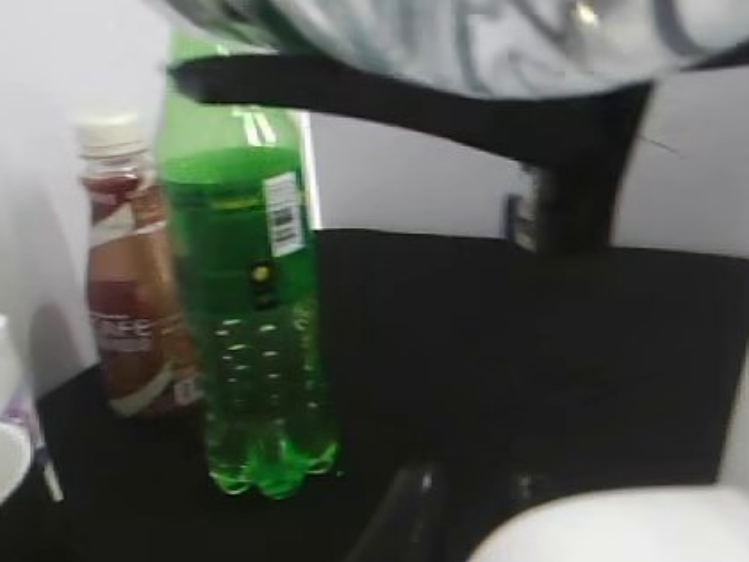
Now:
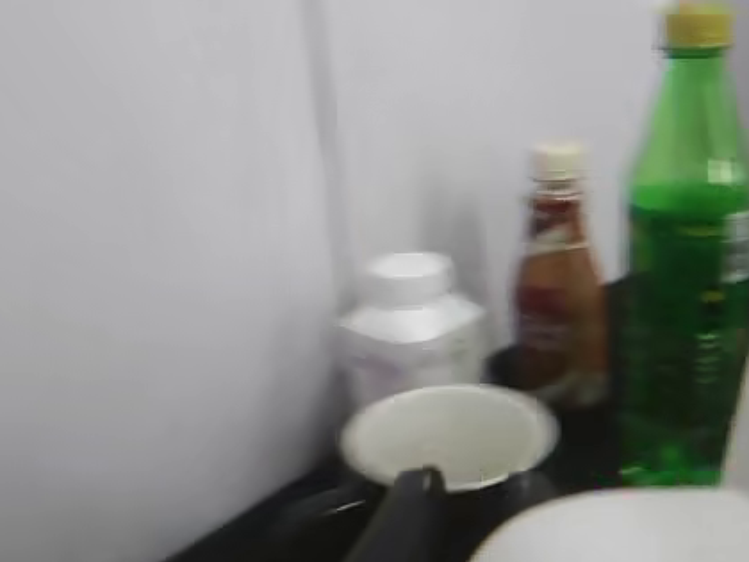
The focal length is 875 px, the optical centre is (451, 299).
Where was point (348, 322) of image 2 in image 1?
out of view
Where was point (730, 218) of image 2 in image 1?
[268, 184]
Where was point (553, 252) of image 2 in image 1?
[121, 238]
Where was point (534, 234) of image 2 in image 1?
[95, 220]
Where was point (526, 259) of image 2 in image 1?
[93, 250]
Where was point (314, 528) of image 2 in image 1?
out of view
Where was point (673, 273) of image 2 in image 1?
[214, 253]
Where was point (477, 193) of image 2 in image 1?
[41, 178]
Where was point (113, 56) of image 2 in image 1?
out of view
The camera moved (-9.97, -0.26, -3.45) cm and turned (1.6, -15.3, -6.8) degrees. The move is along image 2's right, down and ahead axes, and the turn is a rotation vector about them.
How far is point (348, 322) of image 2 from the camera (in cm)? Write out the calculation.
Match in image 1: out of view, so can't triangulate
Depth ≈ 45.2 cm
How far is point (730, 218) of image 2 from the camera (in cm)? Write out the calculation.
Match in image 1: (268, 184)
Lens distortion: small
With the camera's turn undone = (268, 184) rotated by (-1.6, 15.3, 6.8) degrees = (517, 204)
Disparity in x = 517 − 730 = -213 px
Pixels from centre = 517 − 451 = 66 px
Depth = (focal length × move right − pixels from centre × move ahead) / disparity = (875 × (-9.97) − 66 × (-3.45)) / (-213) = (-8723.75 − (-227.7)) / (-213) = -8496.05 / (-213) = 39.9 cm
